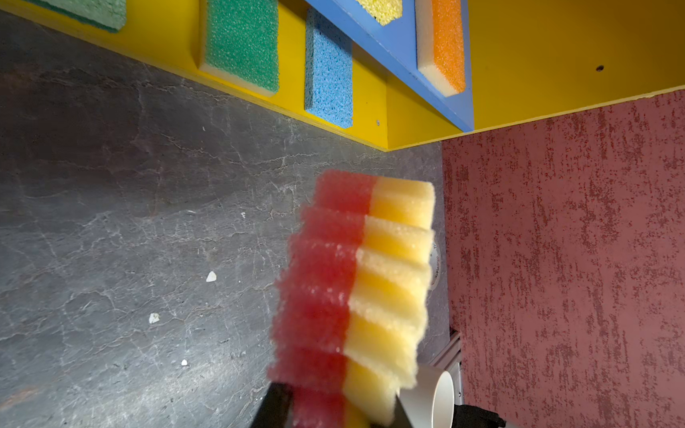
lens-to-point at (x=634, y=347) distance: 54.7 cm.
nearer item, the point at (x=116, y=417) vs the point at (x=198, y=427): The point at (x=116, y=417).
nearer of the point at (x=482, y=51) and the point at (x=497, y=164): The point at (x=482, y=51).
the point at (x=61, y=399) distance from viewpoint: 15.8 cm.
